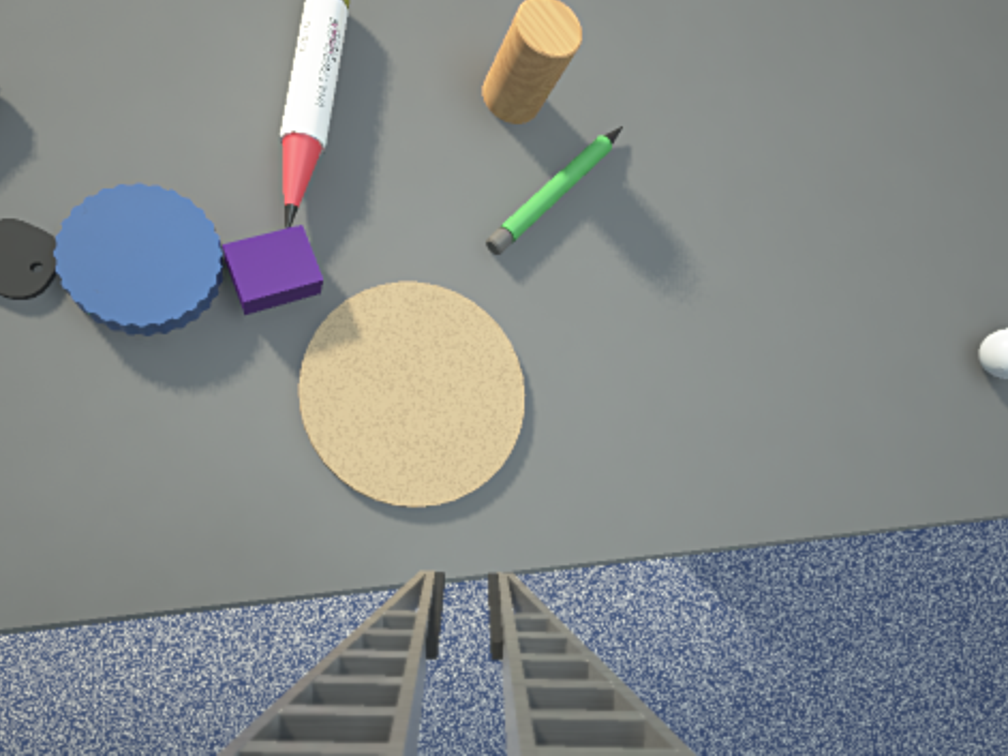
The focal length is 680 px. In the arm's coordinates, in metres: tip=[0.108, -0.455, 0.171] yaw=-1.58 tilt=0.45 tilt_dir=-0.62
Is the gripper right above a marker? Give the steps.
Marker: at (311, 88)
Going straight down, the gripper lands at: (394, 565)
Offset right in the picture: about -0.045 m
Offset up in the picture: about 0.184 m
Picture right, in the arm's axes = (cos(yaw), sin(yaw)) = (cos(-1.58), sin(-1.58)) = (-0.009, -1.000)
Picture up, in the arm's axes = (-sin(yaw), cos(yaw)) = (1.000, -0.009)
Move = offset right * picture right + offset up * picture up = -0.045 * (-0.009, -1.000) + 0.184 * (1.000, -0.009) = (0.184, 0.043) m
New position = tip + move = (0.108, -0.455) + (0.184, 0.043) = (0.292, -0.412) m
Length of the move = sqrt(0.184^2 + 0.043^2) = 0.189 m
Lined up (within 0.02 m)? 0.189 >= 0.02, so no
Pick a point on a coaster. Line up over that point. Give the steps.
Coaster: at (411, 395)
Going straight down, the gripper lands at: (394, 565)
Offset right in the picture: about 0.003 m
Offset up in the picture: about 0.065 m
Picture right, in the arm's axes = (cos(yaw), sin(yaw)) = (cos(-1.58), sin(-1.58)) = (-0.009, -1.000)
Picture up, in the arm's axes = (-sin(yaw), cos(yaw)) = (1.000, -0.009)
Move = offset right * picture right + offset up * picture up = 0.003 * (-0.009, -1.000) + 0.065 * (1.000, -0.009) = (0.065, -0.004) m
New position = tip + move = (0.108, -0.455) + (0.065, -0.004) = (0.173, -0.459) m
Length of the move = sqrt(0.065^2 + (-0.004)^2) = 0.065 m
Lined up before moving (within 0.02 m)? 0.065 >= 0.02, so no
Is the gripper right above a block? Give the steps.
Block: at (272, 268)
Going straight down, the gripper lands at: (394, 565)
Offset right in the picture: about -0.053 m
Offset up in the picture: about 0.106 m
Picture right, in the arm's axes = (cos(yaw), sin(yaw)) = (cos(-1.58), sin(-1.58)) = (-0.009, -1.000)
Picture up, in the arm's axes = (-sin(yaw), cos(yaw)) = (1.000, -0.009)
Move = offset right * picture right + offset up * picture up = -0.053 * (-0.009, -1.000) + 0.106 * (1.000, -0.009) = (0.106, 0.052) m
New position = tip + move = (0.108, -0.455) + (0.106, 0.052) = (0.214, -0.403) m
Length of the move = sqrt(0.106^2 + 0.052^2) = 0.118 m
Lined up (within 0.02 m)? 0.118 >= 0.02, so no
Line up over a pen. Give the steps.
Pen: at (551, 193)
Going straight down, the gripper lands at: (394, 565)
Offset right in the picture: about 0.062 m
Offset up in the picture: about 0.161 m
Picture right, in the arm's axes = (cos(yaw), sin(yaw)) = (cos(-1.58), sin(-1.58)) = (-0.009, -1.000)
Picture up, in the arm's axes = (-sin(yaw), cos(yaw)) = (1.000, -0.009)
Move = offset right * picture right + offset up * picture up = 0.062 * (-0.009, -1.000) + 0.161 * (1.000, -0.009) = (0.160, -0.063) m
New position = tip + move = (0.108, -0.455) + (0.160, -0.063) = (0.268, -0.518) m
Length of the move = sqrt(0.160^2 + (-0.063)^2) = 0.172 m
Lined up before moving (within 0.02 m)? 0.172 >= 0.02, so no
